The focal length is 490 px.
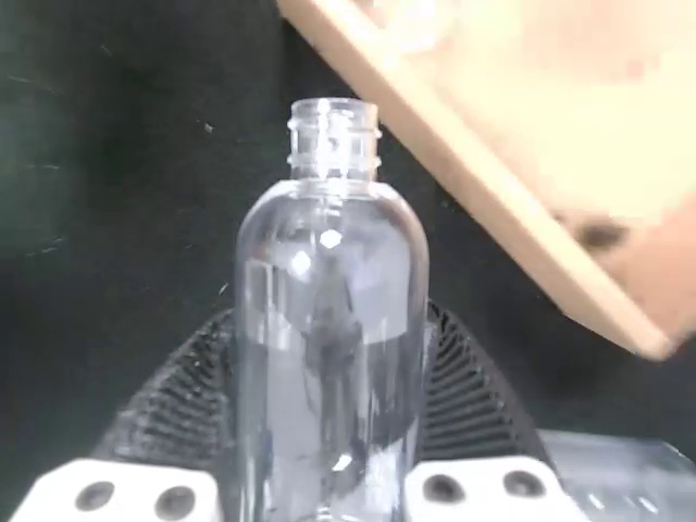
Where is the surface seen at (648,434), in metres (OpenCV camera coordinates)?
(0.122, 0.072, 0.196)

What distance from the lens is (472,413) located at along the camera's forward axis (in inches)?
4.43

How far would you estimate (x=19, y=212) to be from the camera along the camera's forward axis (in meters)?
0.18

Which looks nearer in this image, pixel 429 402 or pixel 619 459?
pixel 429 402

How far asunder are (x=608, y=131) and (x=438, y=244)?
0.07 meters

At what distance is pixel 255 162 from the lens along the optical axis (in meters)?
0.18

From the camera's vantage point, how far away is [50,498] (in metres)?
0.09

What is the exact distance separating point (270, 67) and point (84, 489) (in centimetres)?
14.0

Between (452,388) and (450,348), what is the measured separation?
1.6cm

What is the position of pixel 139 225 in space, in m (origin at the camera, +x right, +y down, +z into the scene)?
(-0.074, -0.011, 0.181)

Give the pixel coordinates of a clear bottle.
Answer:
(326,251)

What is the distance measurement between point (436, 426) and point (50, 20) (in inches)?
7.17

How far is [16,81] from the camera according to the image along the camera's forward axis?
174mm

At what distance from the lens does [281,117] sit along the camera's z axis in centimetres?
17.8

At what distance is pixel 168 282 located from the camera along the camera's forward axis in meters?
0.18

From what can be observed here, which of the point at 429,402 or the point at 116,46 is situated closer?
the point at 429,402

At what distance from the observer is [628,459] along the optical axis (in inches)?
7.37
